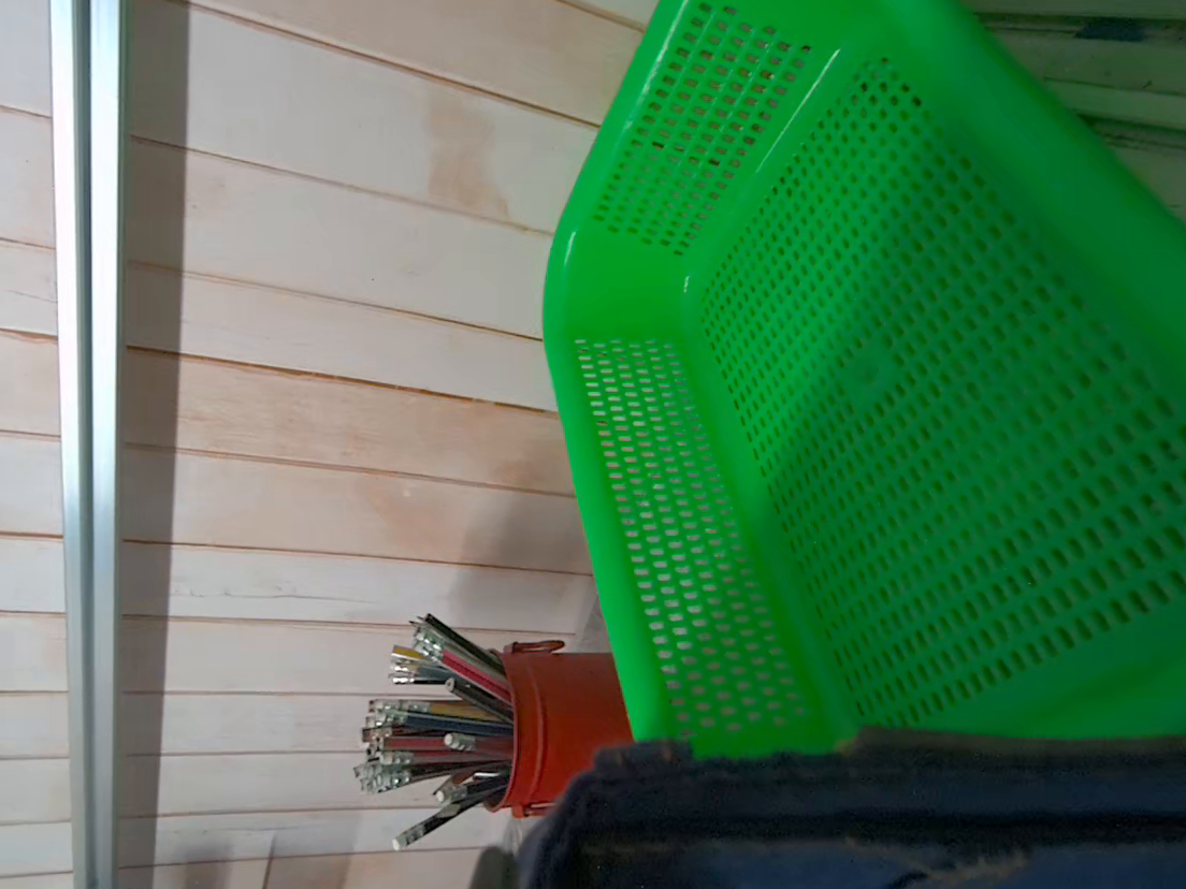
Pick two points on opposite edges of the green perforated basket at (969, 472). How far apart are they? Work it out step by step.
True size ≈ 26.5 cm
Edges: (623, 681), (1129, 174)
Size in the image = √((1129 − 623)² + (681 − 174)²) = 716 px
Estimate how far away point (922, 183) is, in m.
0.330
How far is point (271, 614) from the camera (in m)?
0.571
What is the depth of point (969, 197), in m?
0.311
